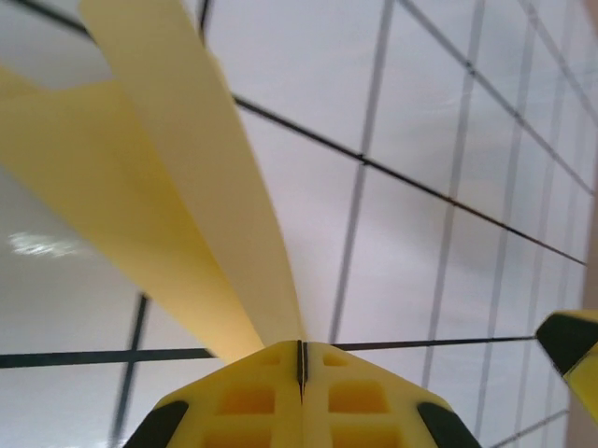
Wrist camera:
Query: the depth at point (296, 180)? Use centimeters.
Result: 16.9 cm
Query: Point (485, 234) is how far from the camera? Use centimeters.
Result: 30.1 cm
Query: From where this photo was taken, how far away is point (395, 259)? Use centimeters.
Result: 22.2 cm
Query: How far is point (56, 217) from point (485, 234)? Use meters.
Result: 0.296 m
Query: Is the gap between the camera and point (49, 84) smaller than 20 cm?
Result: yes
